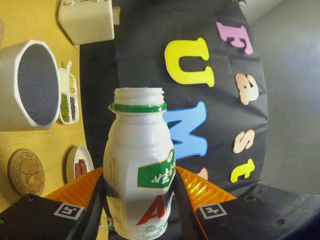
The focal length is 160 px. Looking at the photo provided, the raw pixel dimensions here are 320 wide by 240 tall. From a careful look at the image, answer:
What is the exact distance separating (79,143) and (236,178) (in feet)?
3.369

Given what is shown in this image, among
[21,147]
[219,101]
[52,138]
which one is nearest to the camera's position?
[21,147]

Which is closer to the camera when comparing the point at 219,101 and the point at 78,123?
the point at 78,123

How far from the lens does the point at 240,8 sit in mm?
991

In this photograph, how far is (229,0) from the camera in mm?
879

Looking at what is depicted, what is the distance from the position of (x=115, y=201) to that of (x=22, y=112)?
0.101m

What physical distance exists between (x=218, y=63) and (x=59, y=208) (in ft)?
3.317

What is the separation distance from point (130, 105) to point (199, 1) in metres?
1.244

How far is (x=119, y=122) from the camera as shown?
0.341ft

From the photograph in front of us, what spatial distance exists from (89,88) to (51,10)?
1.496 ft

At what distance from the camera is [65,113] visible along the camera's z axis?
1.122ft

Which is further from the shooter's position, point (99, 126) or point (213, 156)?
point (213, 156)

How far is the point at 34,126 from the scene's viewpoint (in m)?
0.082

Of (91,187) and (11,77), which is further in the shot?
(91,187)

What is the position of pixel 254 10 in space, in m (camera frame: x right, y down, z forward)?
(1.038, -1.219, 1.008)

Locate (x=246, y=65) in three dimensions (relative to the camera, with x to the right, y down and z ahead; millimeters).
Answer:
(632, -421, 950)

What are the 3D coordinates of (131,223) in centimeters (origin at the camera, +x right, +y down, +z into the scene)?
(-2.1, 10.4, 10.8)

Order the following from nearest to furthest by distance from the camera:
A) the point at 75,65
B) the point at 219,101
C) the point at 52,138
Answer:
the point at 52,138
the point at 75,65
the point at 219,101

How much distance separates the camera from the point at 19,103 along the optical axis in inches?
2.52

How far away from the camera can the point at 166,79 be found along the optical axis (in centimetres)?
77.3

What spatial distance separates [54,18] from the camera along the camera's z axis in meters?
0.278

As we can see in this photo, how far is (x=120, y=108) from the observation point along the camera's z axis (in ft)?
0.327

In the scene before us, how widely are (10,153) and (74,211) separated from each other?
148mm
